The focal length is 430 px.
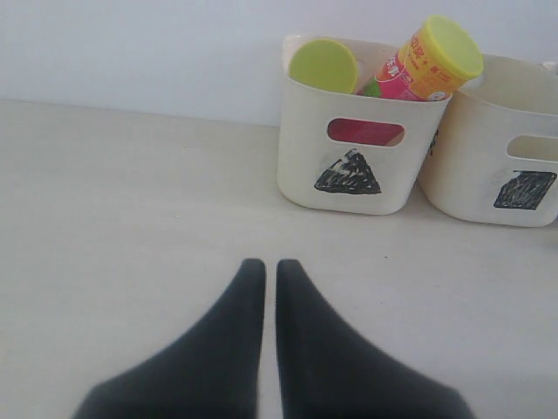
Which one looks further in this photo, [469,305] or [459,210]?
[459,210]

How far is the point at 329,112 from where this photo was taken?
1.357 feet

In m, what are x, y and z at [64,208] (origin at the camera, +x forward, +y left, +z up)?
(0.446, 0.220, -0.019)

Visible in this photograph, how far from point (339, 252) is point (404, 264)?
6.5cm

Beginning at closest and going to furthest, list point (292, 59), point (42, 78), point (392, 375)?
1. point (392, 375)
2. point (292, 59)
3. point (42, 78)

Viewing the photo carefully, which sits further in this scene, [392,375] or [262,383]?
[262,383]

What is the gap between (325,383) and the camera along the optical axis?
5.9cm

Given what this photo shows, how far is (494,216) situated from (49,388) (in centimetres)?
45.9

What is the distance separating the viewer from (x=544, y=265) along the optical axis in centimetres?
45.4

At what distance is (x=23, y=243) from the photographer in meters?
0.397

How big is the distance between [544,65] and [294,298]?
2.176 ft

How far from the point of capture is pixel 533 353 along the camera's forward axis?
353 mm

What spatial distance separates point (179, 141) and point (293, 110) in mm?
229

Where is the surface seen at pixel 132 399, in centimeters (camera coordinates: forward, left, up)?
(5.2, 1.7, -2.5)

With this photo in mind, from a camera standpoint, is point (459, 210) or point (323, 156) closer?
point (323, 156)

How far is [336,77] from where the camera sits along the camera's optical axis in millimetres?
429

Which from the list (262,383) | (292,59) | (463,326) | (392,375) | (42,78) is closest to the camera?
(392,375)

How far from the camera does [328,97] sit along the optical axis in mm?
403

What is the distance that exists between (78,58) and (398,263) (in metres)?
0.522

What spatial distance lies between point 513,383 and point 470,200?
0.210m

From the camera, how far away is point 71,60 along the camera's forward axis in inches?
24.62

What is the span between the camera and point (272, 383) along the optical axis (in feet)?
1.016

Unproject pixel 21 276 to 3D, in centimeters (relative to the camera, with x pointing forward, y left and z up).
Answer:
(36.2, 21.4, -7.2)
